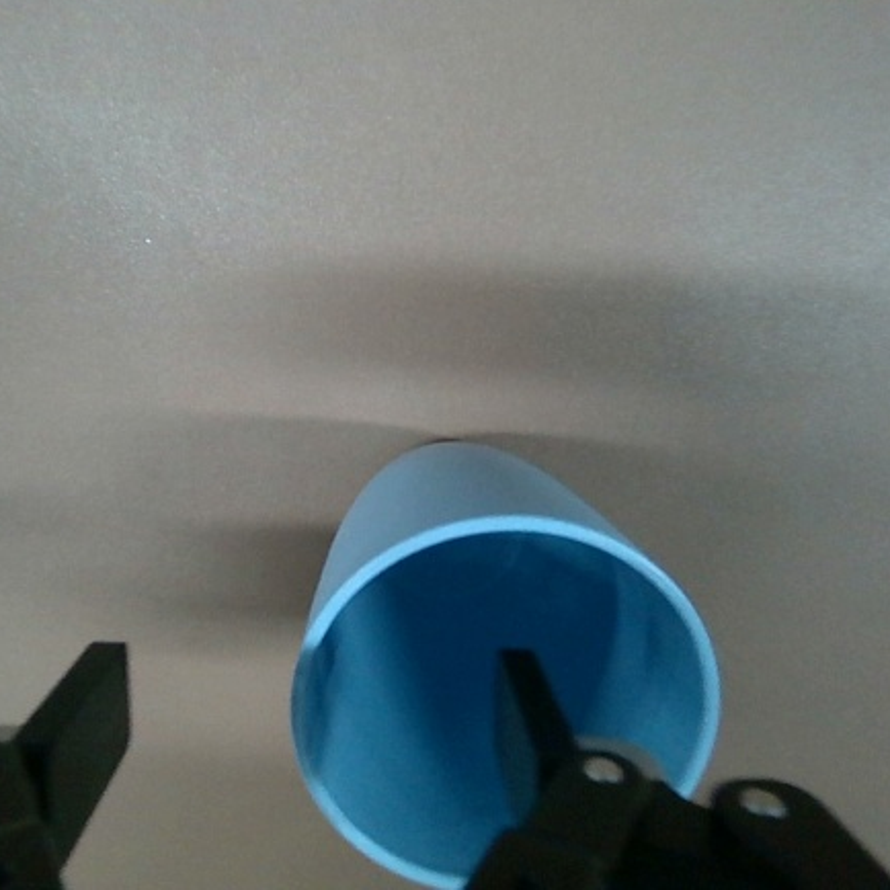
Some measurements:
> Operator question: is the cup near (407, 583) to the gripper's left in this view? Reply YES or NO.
NO
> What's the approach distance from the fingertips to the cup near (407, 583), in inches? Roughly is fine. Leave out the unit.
4
